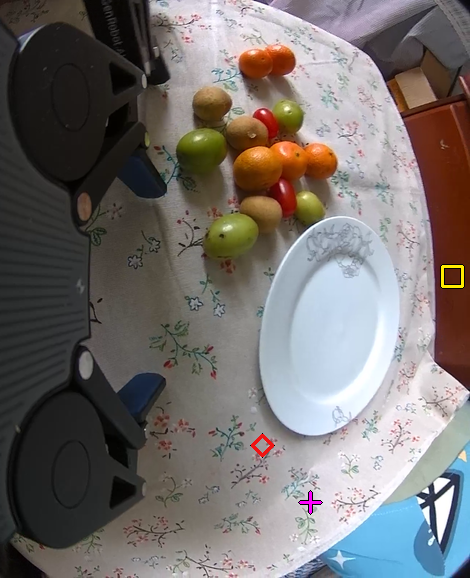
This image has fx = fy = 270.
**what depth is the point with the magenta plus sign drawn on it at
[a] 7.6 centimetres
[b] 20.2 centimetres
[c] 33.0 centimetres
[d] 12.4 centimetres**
[b]

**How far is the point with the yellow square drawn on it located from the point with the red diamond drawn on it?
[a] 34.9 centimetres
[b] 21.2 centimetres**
[a]

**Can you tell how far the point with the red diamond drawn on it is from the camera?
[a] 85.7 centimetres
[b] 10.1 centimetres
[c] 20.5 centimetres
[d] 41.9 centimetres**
[c]

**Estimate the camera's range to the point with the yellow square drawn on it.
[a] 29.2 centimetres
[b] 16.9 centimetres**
[a]

